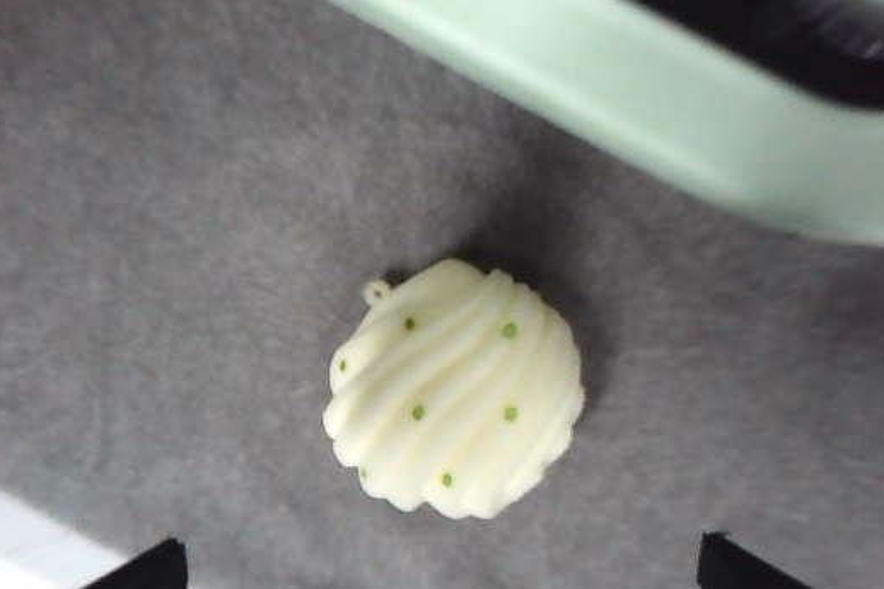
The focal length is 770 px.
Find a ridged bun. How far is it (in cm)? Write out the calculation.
Pixel: (458, 386)
Edges: (402, 509), (508, 274)
Span in the image = sqrt((508 - 402)^2 + (509 - 274)^2) = 258 px
Real span ≈ 5.6 cm
Depth = focal length * real span / span in the image = 770 * 5.6 / 258 = 16.7 cm
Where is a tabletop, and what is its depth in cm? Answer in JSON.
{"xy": [89, 227], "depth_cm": 18.5}
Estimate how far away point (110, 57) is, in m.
0.177
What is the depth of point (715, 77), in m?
0.114
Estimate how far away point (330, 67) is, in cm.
17.2
